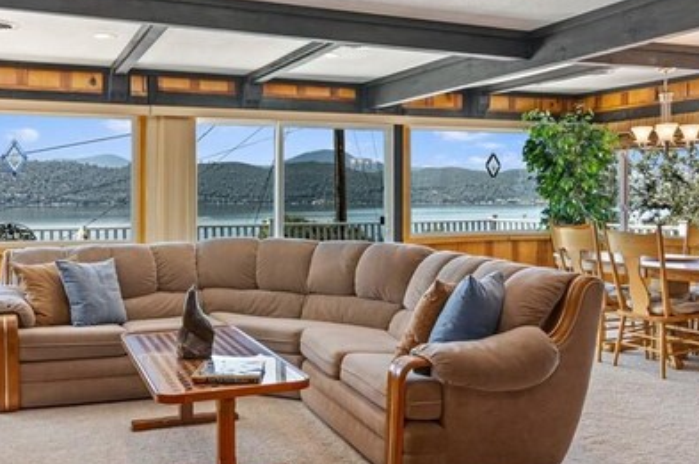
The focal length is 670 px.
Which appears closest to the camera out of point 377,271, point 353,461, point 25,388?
point 353,461

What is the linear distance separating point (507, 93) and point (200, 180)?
12.2ft

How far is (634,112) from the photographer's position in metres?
7.72

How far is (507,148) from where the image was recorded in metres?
8.45

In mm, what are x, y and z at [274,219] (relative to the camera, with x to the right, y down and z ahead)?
(-786, -132, 6971)

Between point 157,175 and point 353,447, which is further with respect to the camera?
point 157,175

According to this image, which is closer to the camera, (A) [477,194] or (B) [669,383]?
(B) [669,383]

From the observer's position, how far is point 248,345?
143 inches

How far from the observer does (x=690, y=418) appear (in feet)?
13.5

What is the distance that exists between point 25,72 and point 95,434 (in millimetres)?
3678

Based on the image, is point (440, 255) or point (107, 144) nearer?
point (440, 255)

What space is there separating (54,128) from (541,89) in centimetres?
527

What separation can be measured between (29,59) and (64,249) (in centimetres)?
195

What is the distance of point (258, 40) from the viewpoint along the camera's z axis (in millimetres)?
4860

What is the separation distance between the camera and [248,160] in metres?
6.85

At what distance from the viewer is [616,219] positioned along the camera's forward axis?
816 cm

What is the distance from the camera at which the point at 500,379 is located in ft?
9.80

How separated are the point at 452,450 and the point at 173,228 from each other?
4.03 m

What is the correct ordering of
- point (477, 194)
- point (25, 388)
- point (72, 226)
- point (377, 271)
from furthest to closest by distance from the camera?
point (477, 194) → point (72, 226) → point (377, 271) → point (25, 388)

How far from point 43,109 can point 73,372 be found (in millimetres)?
2869

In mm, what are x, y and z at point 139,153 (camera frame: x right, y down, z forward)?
(-2023, -754, 6283)

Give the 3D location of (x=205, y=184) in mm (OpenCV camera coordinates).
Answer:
(-1461, -486, 6680)

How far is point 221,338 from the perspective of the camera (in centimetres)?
379
